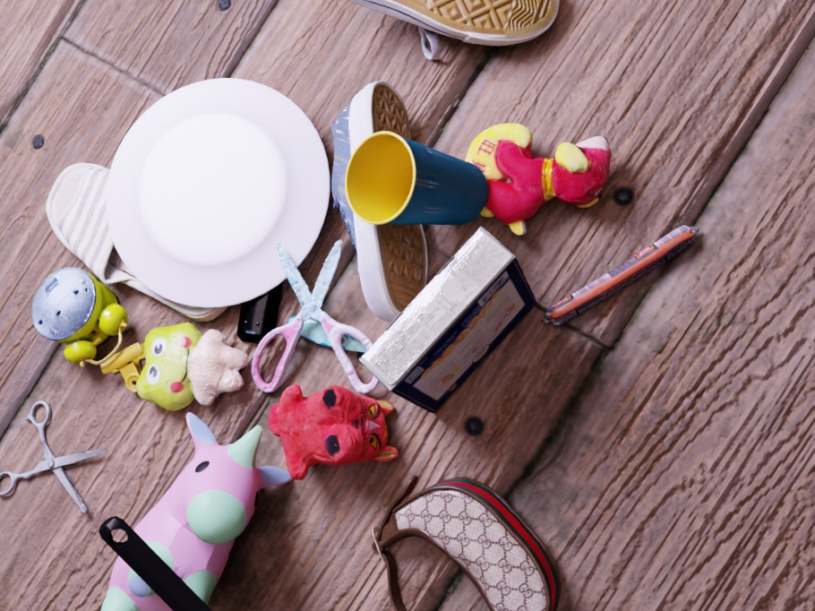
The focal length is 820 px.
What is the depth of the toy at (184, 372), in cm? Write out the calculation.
Edges: (135, 382), (243, 382)
True size across the view ~ 11.1 cm
Size in pixels = 243 - 135 = 108 px
Distance = focal length * true size / size in pixels = 820 * 11.1 / 108 = 84.3 cm
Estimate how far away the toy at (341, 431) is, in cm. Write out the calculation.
Edges: (270, 430), (388, 430)
True size across the view ~ 11.2 cm
Size in pixels = 388 - 270 = 118 px
Distance = focal length * true size / size in pixels = 820 * 11.2 / 118 = 77.8 cm
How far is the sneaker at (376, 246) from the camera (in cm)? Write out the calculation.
Edges: (360, 89), (392, 319)
True size across the view ~ 22.5 cm
Size in pixels = sqrt((392 - 360)**2 + (319 - 89)**2) = 232 px
Distance = focal length * true size / size in pixels = 820 * 22.5 / 232 = 79.5 cm
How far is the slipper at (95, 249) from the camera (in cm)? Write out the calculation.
Edges: (71, 164), (203, 321)
True size across the view ~ 22.4 cm
Size in pixels = sqrt((203 - 71)**2 + (321 - 164)**2) = 205 px
Distance = focal length * true size / size in pixels = 820 * 22.4 / 205 = 89.6 cm
